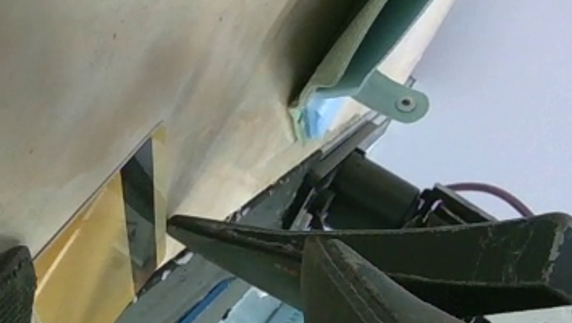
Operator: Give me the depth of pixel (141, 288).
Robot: 9.8 inches
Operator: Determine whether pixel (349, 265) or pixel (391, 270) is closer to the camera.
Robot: pixel (349, 265)
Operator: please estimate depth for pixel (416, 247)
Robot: 7.8 inches
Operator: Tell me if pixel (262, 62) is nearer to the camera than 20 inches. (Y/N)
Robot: Y
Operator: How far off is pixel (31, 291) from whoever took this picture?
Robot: 5.1 inches
